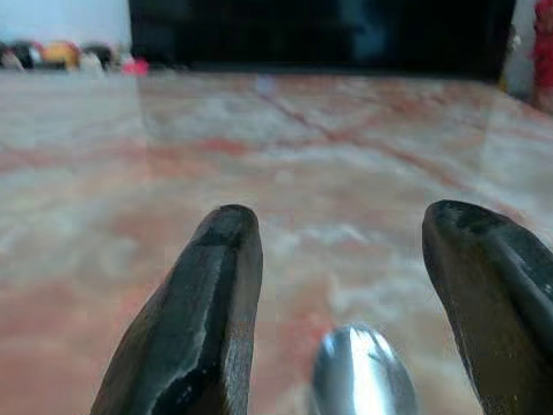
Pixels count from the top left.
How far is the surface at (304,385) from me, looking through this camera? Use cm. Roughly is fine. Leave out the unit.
21
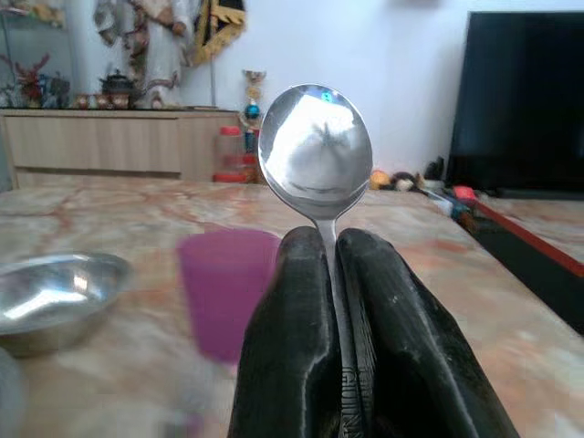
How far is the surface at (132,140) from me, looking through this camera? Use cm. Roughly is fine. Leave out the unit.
104
